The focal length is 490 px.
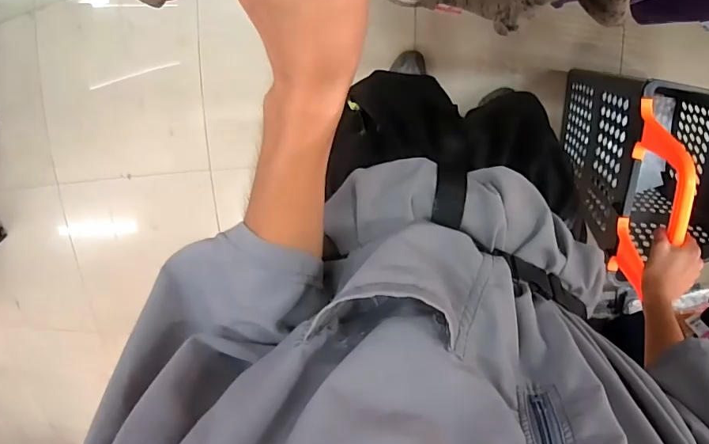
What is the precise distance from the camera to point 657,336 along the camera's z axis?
45.5cm

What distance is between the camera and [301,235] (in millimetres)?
303

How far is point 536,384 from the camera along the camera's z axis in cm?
27.2

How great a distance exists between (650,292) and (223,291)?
485 mm

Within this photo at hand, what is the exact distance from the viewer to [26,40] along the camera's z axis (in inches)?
48.40

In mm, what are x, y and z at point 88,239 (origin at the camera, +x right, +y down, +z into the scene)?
(-920, 43, 1496)

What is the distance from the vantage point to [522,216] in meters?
0.37

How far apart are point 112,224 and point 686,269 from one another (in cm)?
155.9

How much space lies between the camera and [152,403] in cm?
24.9

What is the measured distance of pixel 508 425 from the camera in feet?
0.73

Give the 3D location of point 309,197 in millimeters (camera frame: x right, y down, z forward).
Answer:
(-27, -15, 292)

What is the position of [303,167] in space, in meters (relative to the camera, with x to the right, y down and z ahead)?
(-0.029, -0.031, 0.277)

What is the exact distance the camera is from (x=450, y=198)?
365 mm

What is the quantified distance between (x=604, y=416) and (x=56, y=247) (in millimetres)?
1787

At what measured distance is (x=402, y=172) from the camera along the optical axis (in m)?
0.37

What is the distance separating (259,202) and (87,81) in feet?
4.26

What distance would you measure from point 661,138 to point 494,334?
0.51m
